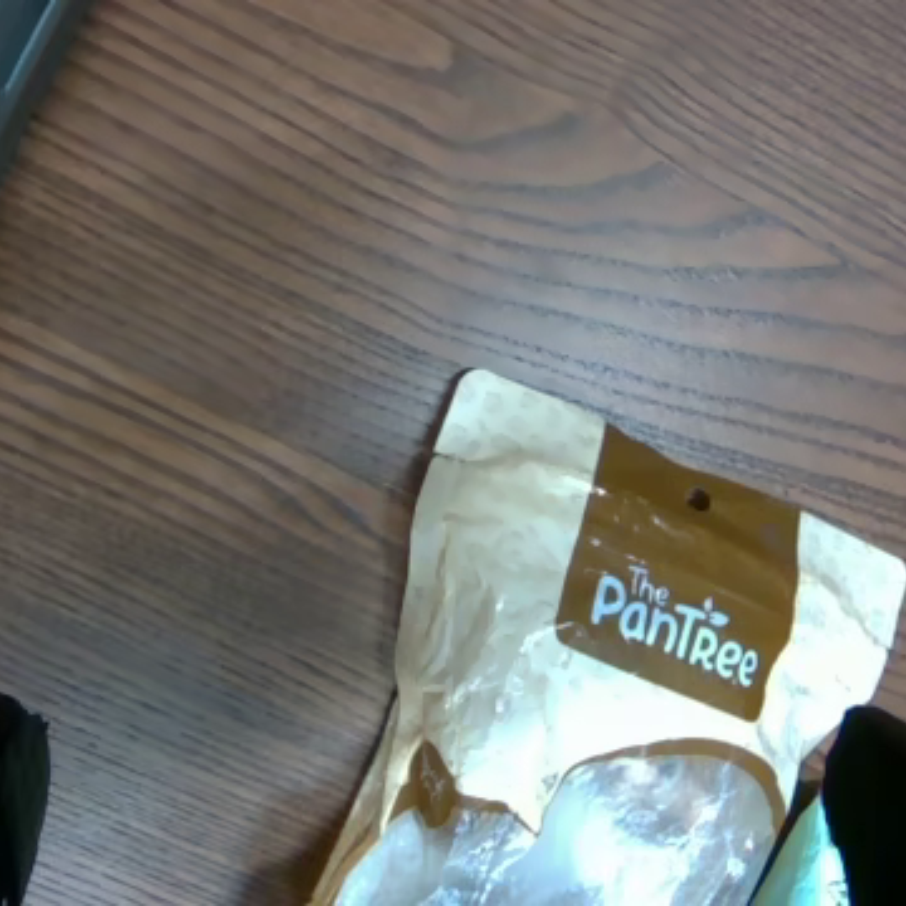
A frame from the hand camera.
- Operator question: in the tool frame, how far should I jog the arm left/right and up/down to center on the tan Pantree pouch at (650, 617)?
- right by 0.060 meters; down by 0.060 meters
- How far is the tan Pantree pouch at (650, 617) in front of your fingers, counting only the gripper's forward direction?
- roughly 0.103 meters
